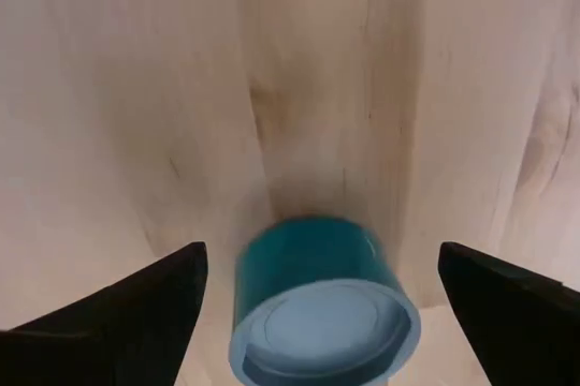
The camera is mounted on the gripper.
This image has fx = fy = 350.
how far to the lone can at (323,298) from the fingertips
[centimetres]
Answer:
roughly 1.6 cm
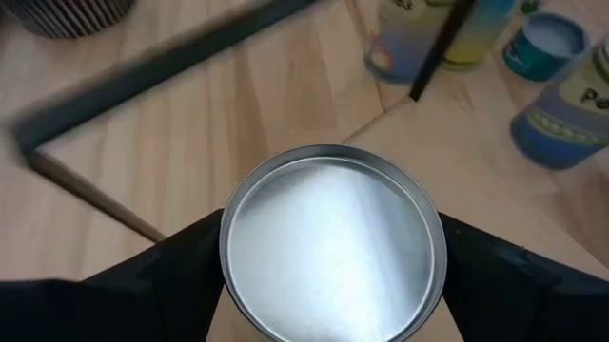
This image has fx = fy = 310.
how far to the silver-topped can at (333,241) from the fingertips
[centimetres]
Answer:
roughly 1.7 cm
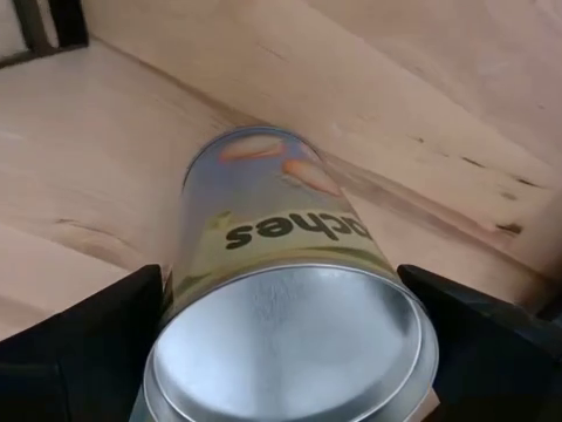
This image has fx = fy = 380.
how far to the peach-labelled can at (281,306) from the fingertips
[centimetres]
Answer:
roughly 2.2 cm
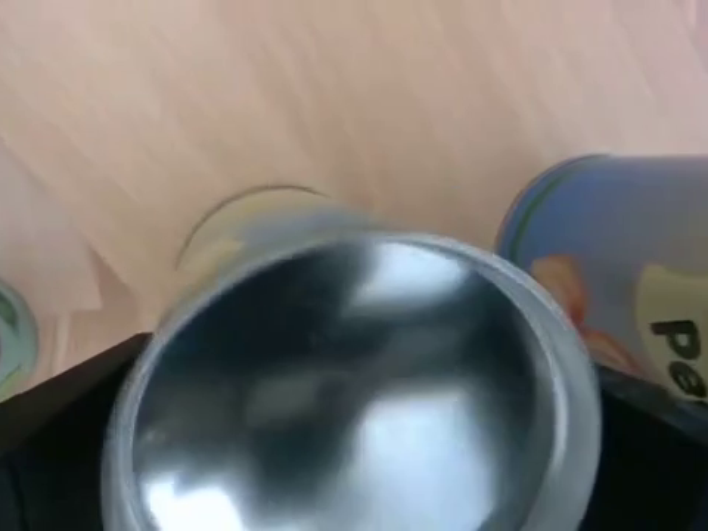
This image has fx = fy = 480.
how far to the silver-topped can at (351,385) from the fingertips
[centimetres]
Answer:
roughly 3.6 cm
